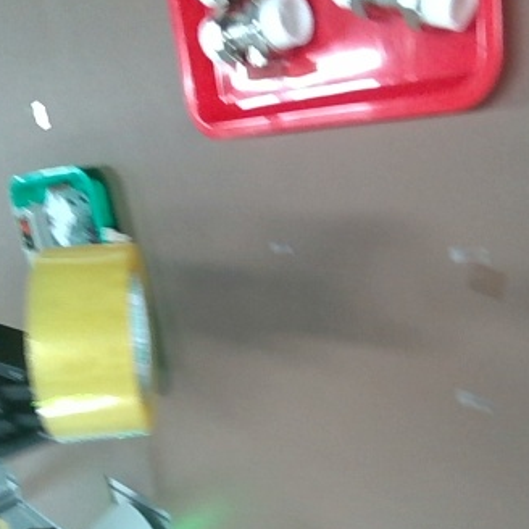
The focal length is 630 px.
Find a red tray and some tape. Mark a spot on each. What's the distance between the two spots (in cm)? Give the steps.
Red tray: pixel (363, 70), depth ≈ 50.4 cm
Tape: pixel (113, 344), depth ≈ 36.3 cm
Difference in the image plane ≈ 27.0 cm
Depth difference = 50.4 - 36.3 = 14.1 cm
Total distance = √(difference in the image plane² + depth difference²) = √(27.0² + 14.1²) = 30.5 cm
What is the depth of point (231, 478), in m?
0.87
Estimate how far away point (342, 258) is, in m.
0.59
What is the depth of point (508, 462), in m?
0.54
